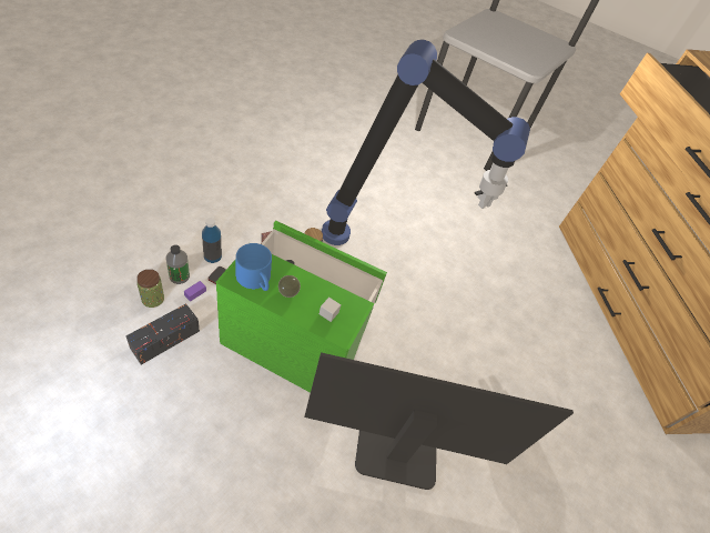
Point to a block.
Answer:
[330,309]

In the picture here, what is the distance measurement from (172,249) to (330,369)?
720 mm

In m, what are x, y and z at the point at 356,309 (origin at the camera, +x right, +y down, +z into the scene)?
(0.003, 0.111, 1.283)

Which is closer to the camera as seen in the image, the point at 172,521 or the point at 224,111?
the point at 172,521

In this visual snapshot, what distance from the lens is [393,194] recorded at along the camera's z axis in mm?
2064

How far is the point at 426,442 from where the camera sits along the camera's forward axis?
51.17 inches

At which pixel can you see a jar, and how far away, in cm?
(150, 288), 144.4 cm

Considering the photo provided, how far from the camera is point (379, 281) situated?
140.3 centimetres

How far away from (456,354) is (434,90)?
815 millimetres

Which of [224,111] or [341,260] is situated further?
[224,111]

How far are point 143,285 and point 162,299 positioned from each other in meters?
0.105

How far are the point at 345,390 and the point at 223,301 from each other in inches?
16.20

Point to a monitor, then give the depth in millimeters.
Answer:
(416, 415), 1159 millimeters

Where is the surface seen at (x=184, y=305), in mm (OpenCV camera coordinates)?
(-517, 120, 1462)

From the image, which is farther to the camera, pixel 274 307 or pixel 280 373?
pixel 280 373

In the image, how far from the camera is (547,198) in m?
2.225

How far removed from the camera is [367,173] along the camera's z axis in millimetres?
1586

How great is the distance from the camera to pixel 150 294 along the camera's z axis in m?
1.461

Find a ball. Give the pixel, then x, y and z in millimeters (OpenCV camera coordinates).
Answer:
[288,285], at (-165, 49, 1225)

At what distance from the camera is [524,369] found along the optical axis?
5.369ft

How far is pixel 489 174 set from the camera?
1.446 meters
